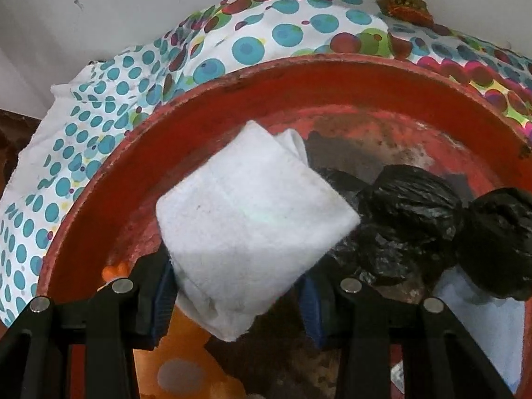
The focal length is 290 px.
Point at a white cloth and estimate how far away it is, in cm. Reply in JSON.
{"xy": [244, 225], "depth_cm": 8.5}
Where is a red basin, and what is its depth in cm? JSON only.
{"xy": [390, 107], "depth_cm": 18.6}
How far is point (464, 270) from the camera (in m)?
0.095
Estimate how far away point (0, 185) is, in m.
1.001
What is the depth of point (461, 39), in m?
0.233
